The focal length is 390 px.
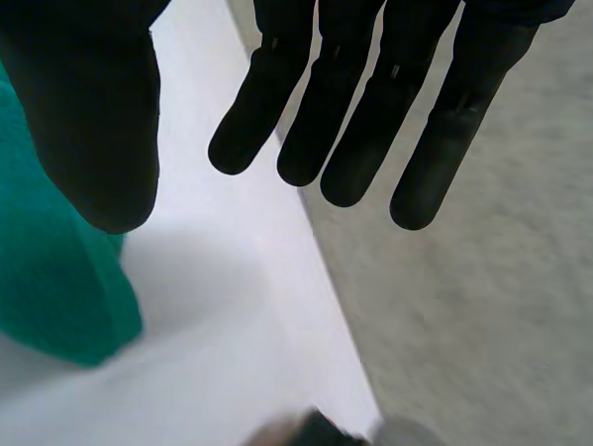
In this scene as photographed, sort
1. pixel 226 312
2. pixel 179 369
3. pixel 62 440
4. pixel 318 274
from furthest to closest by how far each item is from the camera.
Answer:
pixel 318 274 → pixel 226 312 → pixel 179 369 → pixel 62 440

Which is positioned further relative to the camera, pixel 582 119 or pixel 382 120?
pixel 582 119

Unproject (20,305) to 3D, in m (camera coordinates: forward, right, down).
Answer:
(0.226, -0.162, 0.049)

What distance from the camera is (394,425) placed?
290 millimetres

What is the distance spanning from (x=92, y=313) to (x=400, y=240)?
1.376 feet

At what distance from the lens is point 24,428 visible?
0.684ft

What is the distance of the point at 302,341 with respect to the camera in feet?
1.559

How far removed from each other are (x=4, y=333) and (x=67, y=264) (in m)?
0.054

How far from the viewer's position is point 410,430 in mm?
285

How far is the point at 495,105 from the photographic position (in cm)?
49.9

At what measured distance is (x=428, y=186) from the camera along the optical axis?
11.9 centimetres

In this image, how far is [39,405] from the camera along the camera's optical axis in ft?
0.715

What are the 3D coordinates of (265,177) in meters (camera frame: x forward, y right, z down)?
(0.552, -0.043, -0.064)

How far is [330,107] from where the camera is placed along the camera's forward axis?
132 millimetres

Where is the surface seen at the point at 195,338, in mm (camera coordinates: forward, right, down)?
(332, -86, 98)

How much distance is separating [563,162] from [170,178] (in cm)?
45.6

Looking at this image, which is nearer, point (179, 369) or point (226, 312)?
point (179, 369)

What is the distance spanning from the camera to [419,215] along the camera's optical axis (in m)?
0.121

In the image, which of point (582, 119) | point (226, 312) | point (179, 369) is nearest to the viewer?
point (179, 369)

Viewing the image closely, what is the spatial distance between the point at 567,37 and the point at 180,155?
47.4cm

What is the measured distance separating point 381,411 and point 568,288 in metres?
0.309

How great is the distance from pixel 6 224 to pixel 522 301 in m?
0.541

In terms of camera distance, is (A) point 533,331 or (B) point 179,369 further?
(A) point 533,331
